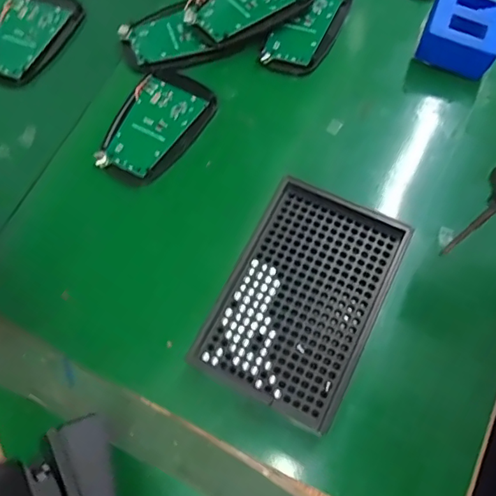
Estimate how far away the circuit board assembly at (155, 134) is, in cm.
37.0
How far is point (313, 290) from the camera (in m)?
0.299
